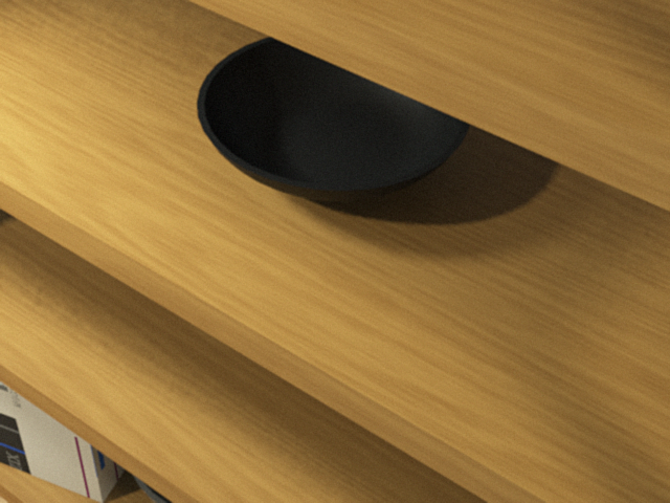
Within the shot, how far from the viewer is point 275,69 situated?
459 mm

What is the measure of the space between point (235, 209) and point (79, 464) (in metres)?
0.267

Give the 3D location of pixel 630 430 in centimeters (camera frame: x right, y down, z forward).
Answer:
(9.6, 5.8, 34.2)

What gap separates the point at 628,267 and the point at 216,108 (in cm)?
17.5

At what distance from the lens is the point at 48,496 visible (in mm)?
636

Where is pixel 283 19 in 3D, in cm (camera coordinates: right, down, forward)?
(-1.3, -6.0, 27.5)

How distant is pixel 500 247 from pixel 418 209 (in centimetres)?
3.7

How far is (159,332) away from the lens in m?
0.550

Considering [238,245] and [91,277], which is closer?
[238,245]

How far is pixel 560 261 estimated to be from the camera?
0.399 metres

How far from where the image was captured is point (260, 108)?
1.478ft

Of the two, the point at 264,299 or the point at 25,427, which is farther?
the point at 25,427

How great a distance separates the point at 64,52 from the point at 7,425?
24.1 centimetres

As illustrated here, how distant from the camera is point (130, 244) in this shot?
15.63 inches

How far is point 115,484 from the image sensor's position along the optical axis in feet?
2.111

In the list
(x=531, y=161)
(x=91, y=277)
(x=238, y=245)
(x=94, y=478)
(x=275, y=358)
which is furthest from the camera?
(x=94, y=478)

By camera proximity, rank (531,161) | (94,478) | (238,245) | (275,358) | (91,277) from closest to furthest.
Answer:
(275,358)
(238,245)
(531,161)
(91,277)
(94,478)

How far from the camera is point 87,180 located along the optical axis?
1.388ft

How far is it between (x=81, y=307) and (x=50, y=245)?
0.175 ft

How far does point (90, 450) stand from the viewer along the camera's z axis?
0.597m

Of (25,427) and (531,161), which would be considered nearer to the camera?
(531,161)

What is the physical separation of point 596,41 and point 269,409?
1.006ft

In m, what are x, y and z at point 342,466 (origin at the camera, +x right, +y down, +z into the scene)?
(0.004, 0.100, 0.493)
